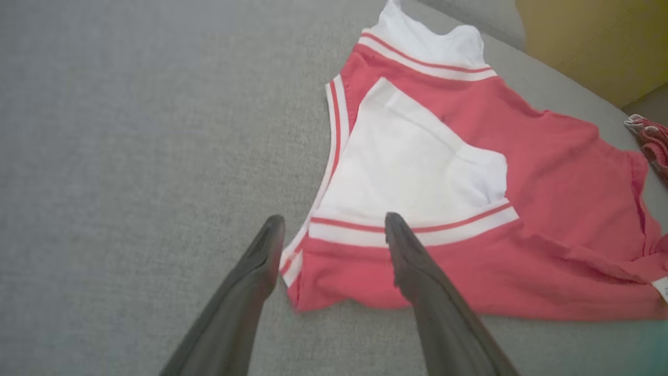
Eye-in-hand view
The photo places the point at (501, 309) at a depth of 7.1 inches.
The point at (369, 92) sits 8.0 inches from the camera.
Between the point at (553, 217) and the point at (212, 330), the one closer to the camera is the point at (212, 330).
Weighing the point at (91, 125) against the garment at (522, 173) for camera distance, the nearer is the point at (91, 125).
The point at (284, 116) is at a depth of 7.2 inches.
